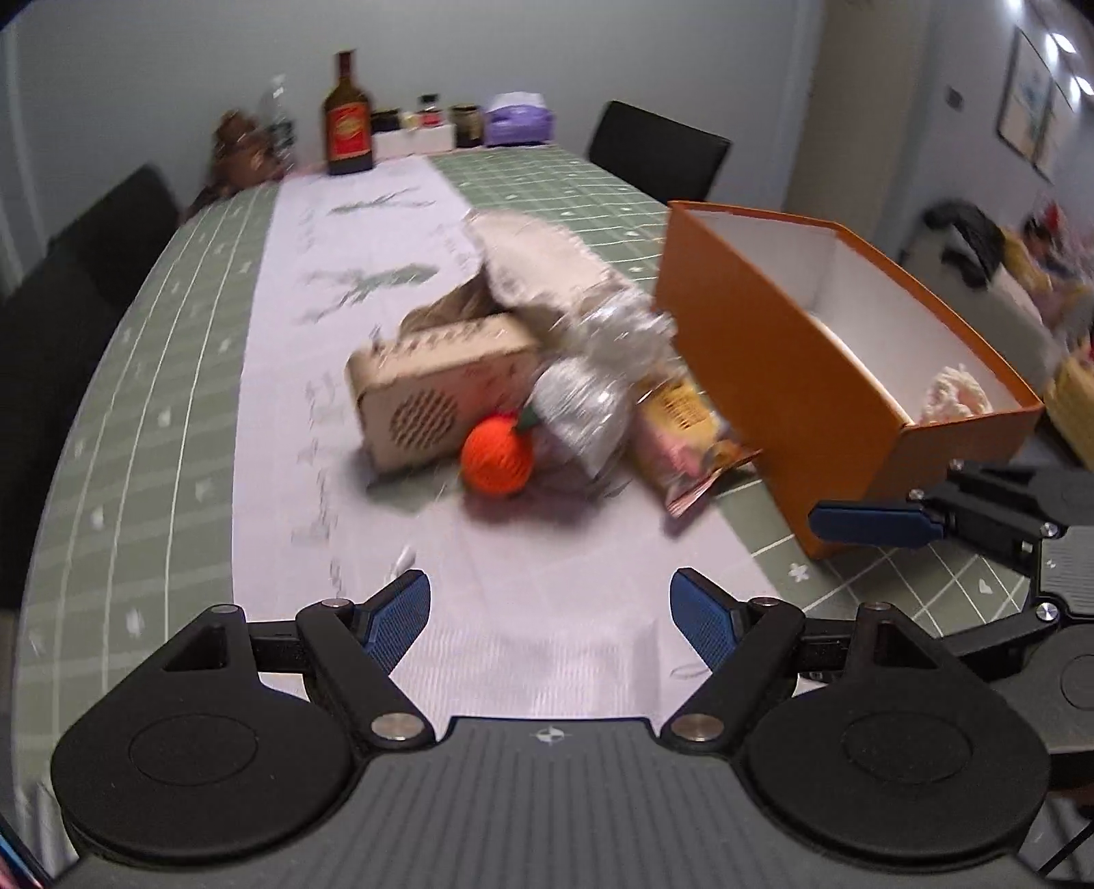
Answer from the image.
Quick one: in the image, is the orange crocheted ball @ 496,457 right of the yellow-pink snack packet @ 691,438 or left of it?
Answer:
Left
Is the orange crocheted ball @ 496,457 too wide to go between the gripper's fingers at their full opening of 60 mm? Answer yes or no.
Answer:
No
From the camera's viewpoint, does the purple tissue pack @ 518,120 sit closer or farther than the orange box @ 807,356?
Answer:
Farther
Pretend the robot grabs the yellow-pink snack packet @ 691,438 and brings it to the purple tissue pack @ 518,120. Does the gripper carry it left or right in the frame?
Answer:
Left
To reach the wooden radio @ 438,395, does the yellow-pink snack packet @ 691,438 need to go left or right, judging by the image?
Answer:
Left
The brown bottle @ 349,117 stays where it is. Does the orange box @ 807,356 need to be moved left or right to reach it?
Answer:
Left
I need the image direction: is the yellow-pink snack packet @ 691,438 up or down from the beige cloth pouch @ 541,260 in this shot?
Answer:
Down
